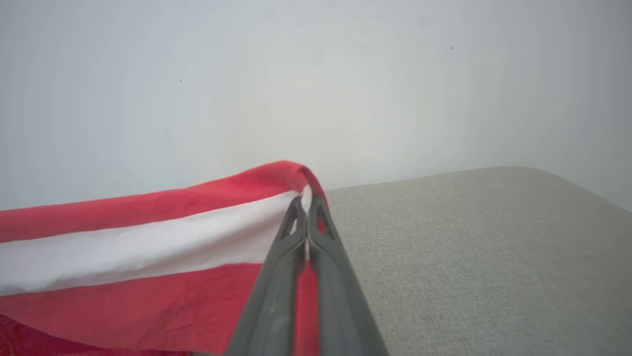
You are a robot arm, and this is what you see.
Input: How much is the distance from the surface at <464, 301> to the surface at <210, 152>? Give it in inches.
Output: Around 24.1 in.
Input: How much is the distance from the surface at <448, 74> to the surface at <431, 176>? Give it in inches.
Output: Around 9.6 in.
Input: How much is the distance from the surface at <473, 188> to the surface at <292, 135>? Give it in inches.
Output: Around 15.7 in.
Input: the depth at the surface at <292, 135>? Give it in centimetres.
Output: Close to 58.9 cm.
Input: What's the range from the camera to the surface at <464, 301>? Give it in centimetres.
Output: Roughly 20.5 cm.
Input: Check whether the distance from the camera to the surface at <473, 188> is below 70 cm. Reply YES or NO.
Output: YES
